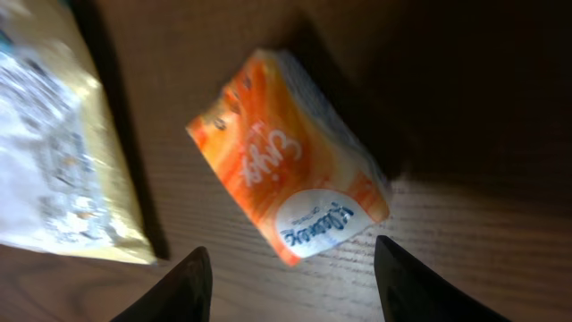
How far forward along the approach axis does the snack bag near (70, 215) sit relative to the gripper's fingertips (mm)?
about 64 mm
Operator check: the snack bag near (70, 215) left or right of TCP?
left
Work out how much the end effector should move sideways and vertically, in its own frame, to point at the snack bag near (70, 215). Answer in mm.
123 mm to the left; 26 mm down
